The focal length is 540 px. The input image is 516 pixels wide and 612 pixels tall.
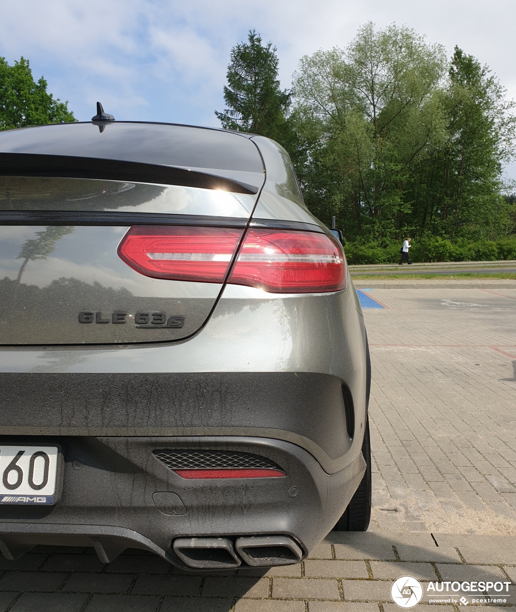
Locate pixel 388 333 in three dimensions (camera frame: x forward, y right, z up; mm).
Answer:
(9211, 2221, -461)

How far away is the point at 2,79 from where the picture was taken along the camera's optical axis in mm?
40000

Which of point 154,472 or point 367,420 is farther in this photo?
point 367,420

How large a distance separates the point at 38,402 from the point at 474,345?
756cm

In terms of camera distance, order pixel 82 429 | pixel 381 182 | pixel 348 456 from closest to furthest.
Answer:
1. pixel 82 429
2. pixel 348 456
3. pixel 381 182

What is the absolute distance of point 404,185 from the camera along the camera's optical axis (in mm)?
44156

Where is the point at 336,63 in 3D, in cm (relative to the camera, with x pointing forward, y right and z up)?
(3938, 572, 1772)

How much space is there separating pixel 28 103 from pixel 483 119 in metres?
34.1

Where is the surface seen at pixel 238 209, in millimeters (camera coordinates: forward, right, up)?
(1602, -59, 286)

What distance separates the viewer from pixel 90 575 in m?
2.22

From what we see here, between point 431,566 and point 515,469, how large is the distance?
138 centimetres

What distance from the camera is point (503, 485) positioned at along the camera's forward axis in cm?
312

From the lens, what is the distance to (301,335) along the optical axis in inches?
60.1

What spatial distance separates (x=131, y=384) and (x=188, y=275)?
334 mm

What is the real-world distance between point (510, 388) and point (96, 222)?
198 inches

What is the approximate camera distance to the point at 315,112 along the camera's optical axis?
41.0m

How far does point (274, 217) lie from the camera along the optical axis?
5.40 feet

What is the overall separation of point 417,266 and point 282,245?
32.3 m

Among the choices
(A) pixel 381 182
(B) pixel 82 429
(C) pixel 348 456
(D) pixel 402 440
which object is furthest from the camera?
(A) pixel 381 182

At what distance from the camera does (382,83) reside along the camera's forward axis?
4003 cm

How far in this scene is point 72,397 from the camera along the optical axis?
4.73ft

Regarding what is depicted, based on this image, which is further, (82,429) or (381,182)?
(381,182)

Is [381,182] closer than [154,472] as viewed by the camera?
No
